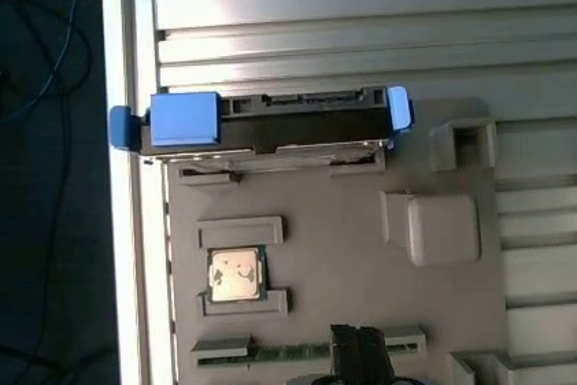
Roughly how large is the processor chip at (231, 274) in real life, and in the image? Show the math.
True span ≈ 3.4 cm
Endpoints: (209, 276), (262, 272)
Apparent span = √((262 - 209)² + (276 - 272)²) = 53 px
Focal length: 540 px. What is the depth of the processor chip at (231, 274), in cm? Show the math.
Distance = focal length × true span / apparent span = 540 × 3.4 / 53 = 34.6 cm
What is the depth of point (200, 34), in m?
0.375
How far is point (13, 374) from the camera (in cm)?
114.2
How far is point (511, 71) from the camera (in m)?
0.377
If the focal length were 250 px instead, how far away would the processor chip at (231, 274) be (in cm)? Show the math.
Distance = focal length × true span / apparent span = 250 × 3.4 / 53 = 16.0 cm
